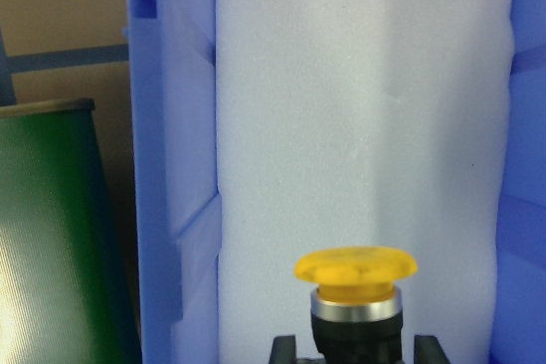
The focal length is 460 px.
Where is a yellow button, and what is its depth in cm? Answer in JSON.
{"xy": [356, 275], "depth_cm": 14.9}
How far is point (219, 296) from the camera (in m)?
0.279
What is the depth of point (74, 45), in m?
0.279
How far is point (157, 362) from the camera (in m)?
0.170
